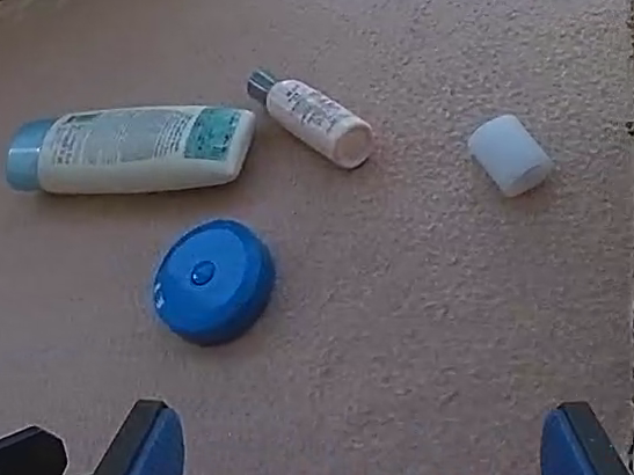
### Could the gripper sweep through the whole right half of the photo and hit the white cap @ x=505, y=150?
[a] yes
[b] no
a

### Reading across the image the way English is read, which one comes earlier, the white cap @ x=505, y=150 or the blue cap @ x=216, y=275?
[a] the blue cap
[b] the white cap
a

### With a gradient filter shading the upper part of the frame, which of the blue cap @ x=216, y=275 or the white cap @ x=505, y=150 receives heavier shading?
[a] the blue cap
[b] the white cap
b

